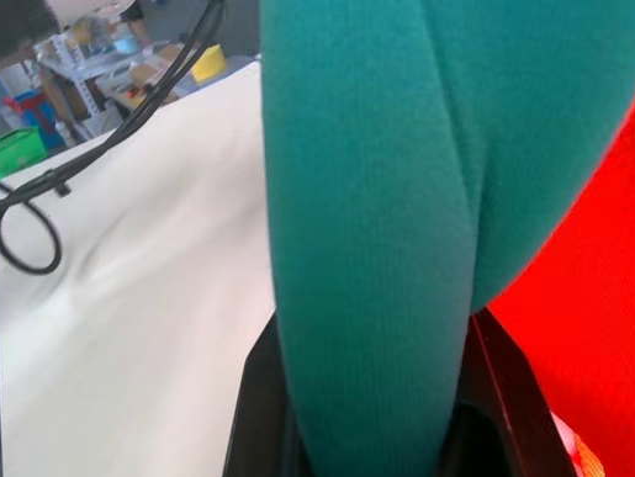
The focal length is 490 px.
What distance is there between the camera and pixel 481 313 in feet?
0.236

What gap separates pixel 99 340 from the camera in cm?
34.2

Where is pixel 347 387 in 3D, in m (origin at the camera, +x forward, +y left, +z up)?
(0.054, -0.003, -0.016)

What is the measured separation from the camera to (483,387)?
0.060 meters

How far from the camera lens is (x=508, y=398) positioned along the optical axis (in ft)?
0.194

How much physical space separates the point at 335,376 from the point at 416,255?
16 millimetres

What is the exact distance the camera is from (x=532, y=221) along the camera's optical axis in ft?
0.197

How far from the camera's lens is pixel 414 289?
5.2 cm

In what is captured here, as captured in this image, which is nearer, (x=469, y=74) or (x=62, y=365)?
(x=469, y=74)

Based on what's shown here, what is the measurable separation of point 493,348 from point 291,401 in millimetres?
28

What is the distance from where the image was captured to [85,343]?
1.129 ft

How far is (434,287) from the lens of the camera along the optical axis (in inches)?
2.09

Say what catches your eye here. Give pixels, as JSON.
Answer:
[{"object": "teal strap", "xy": [370, 167]}]

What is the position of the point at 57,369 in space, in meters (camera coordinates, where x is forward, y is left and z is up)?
(0.332, 0.173, -0.087)

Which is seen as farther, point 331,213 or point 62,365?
point 62,365
